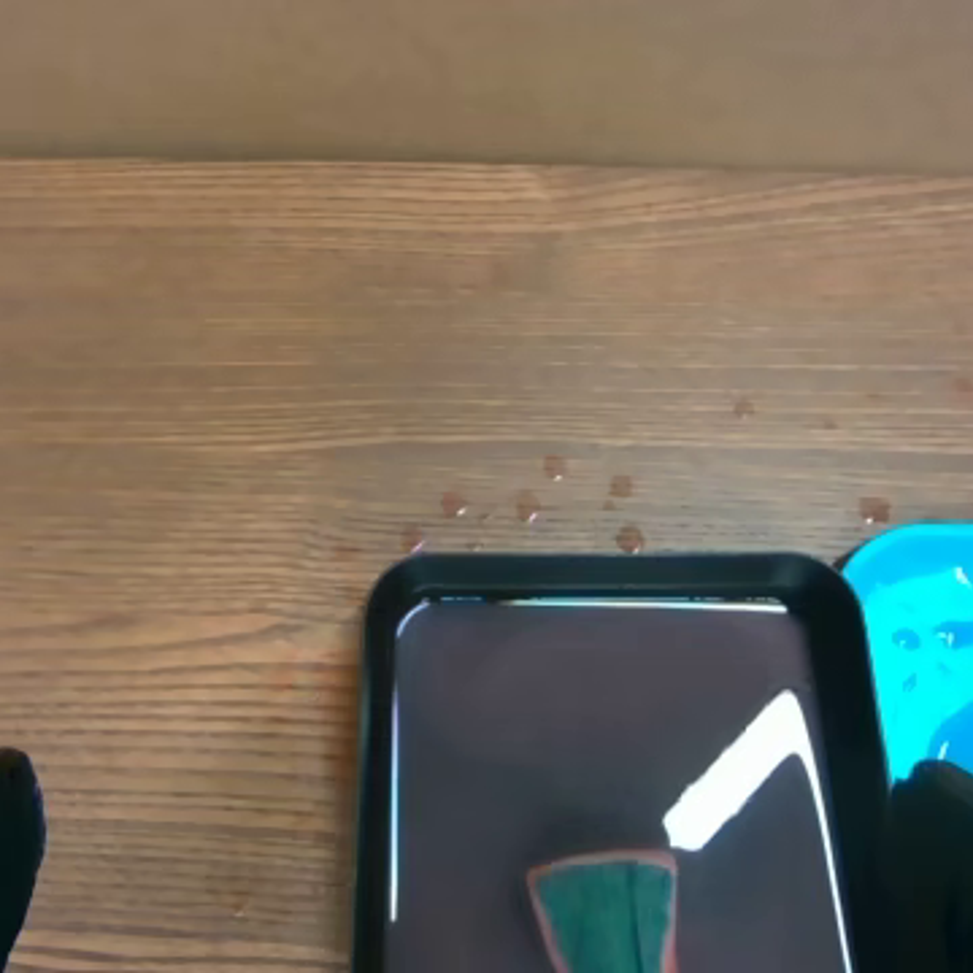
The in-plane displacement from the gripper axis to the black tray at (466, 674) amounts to 1 millimeter right and 154 millimeters down.
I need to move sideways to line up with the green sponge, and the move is 49 millimeters right.
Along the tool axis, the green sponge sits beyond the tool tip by 134 millimeters.
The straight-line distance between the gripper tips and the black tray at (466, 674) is 268 millimeters.
